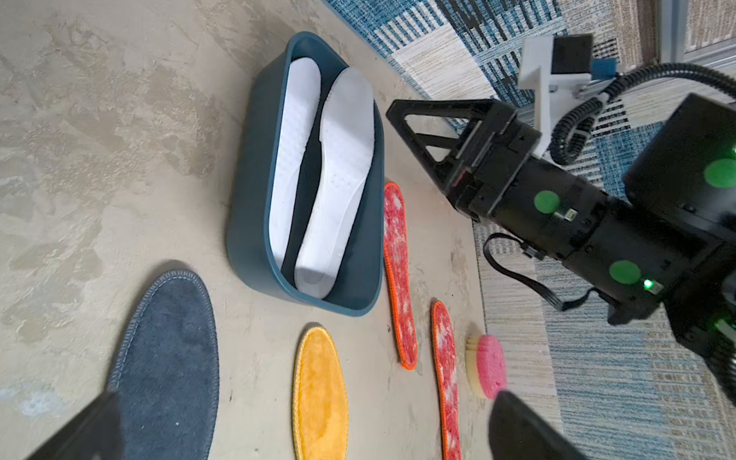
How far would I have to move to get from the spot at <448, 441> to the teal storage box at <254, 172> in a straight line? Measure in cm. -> Approx. 47.6cm.
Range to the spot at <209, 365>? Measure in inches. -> Approx. 10.8in.
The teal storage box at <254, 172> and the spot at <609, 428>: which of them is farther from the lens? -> The spot at <609, 428>.
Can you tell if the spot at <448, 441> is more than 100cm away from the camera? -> No.
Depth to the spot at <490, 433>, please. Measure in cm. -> Approx. 10.3cm.
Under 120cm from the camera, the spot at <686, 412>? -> Yes.
